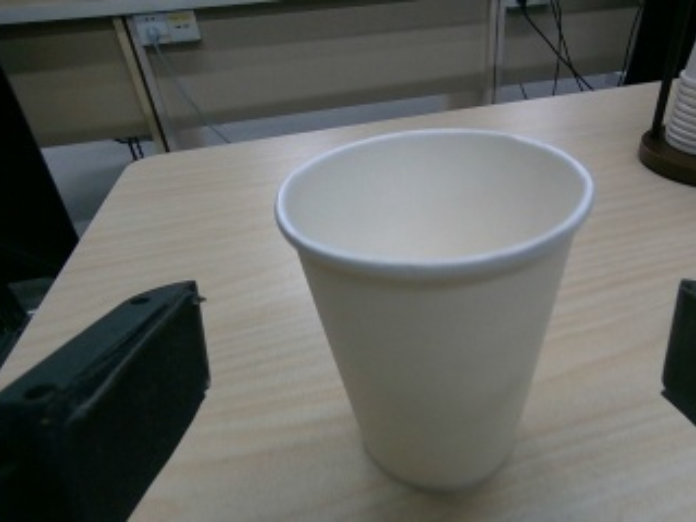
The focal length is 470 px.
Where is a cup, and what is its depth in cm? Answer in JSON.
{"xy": [438, 327], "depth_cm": 9.8}
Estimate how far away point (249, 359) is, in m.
0.190
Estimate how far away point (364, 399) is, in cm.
12.7
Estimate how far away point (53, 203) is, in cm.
107.2
